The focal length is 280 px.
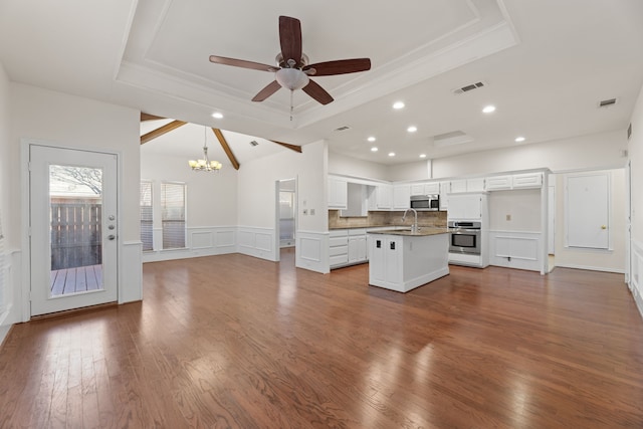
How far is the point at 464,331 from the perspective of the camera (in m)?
3.02

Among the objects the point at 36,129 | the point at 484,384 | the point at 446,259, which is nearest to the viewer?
the point at 484,384

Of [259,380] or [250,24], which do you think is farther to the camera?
[250,24]

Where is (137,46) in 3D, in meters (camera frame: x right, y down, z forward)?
(-1.98, -1.80, 3.05)

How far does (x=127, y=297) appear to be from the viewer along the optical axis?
3.99 m

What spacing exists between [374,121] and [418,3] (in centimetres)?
228

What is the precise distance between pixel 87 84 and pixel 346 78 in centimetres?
313

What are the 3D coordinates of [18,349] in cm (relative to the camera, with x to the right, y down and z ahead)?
(-282, 125, 265)

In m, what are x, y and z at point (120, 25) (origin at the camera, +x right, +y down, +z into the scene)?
(-1.71, -1.60, 2.41)

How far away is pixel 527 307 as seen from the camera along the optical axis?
3.74 meters

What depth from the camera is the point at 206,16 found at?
2627 mm

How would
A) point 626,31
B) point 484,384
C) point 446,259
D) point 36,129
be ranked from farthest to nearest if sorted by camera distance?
1. point 446,259
2. point 36,129
3. point 626,31
4. point 484,384

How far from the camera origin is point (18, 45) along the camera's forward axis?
265 cm

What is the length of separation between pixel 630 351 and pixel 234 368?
11.6ft

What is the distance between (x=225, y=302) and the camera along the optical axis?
13.2ft

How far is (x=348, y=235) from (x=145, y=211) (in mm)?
5271

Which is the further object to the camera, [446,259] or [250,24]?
[446,259]

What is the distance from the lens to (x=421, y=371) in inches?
89.0

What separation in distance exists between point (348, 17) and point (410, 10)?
21.8 inches

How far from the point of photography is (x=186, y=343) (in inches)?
109

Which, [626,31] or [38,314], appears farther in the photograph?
[38,314]

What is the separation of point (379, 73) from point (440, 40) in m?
0.82

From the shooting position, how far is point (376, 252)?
4777 millimetres
